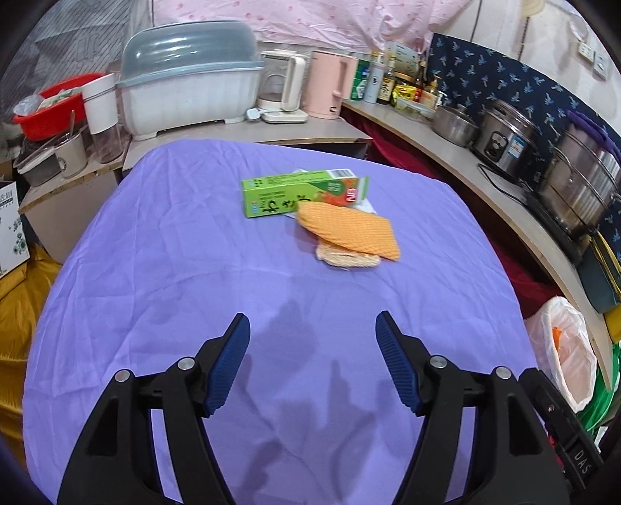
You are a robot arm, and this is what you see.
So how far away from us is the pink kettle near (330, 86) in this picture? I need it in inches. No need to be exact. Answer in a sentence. The camera is separated from the pink kettle near (330, 86) by 25 inches.
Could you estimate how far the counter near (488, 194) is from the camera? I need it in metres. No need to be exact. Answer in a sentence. The z-distance from the camera to the counter near (488, 194) is 0.46 metres.
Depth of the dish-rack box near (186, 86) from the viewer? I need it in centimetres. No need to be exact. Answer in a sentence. The range from the camera to the dish-rack box near (186, 86) is 40 centimetres.
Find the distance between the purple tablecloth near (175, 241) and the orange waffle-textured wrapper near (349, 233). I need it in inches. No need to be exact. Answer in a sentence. In the real scene, the purple tablecloth near (175, 241) and the orange waffle-textured wrapper near (349, 233) are separated by 8 inches, point to point.
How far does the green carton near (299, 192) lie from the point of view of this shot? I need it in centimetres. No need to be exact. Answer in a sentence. From where the picture was taken, the green carton near (299, 192) is about 28 centimetres away.
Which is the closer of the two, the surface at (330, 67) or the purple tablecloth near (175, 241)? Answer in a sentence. In the depth comparison of the surface at (330, 67) and the purple tablecloth near (175, 241), the closer one is the purple tablecloth near (175, 241).
